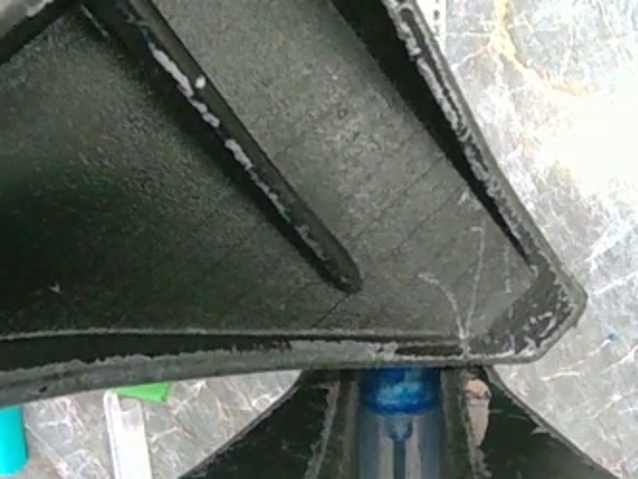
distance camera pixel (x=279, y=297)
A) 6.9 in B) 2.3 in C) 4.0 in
C)
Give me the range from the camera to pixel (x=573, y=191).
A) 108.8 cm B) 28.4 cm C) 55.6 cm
B)
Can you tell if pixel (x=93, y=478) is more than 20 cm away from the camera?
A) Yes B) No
A)
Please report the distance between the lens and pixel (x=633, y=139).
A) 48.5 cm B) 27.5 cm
B)
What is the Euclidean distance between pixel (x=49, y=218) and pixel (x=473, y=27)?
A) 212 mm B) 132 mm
A)
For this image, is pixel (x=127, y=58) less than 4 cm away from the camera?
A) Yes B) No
B)
